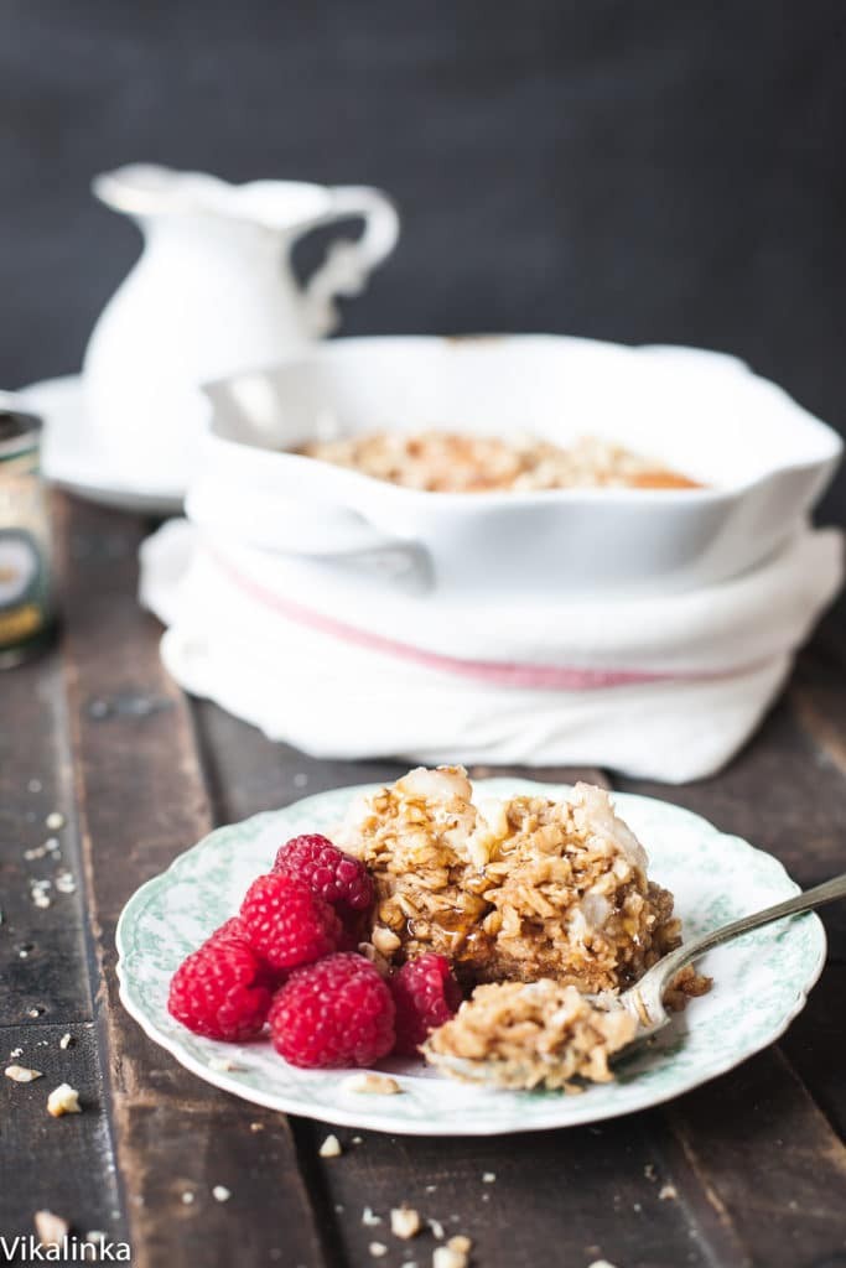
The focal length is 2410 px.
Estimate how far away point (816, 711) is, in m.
0.828
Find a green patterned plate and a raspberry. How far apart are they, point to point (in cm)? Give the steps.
Green patterned plate: at (447, 1103), depth: about 54.3 cm
Raspberry: at (333, 1014), depth: about 55.3 cm
Difference across the image: about 3.2 cm
Depth difference = 55.3 - 54.3 = 1.0 cm
Straight-line distance = sqrt(difference across the image^2 + depth difference^2) = sqrt(3.2^2 + 1.0^2) = 3.4 cm
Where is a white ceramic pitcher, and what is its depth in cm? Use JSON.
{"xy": [212, 299], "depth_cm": 99.5}
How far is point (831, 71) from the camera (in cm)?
128.7
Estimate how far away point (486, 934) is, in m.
0.593
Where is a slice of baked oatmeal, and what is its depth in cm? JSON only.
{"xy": [509, 884], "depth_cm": 59.0}
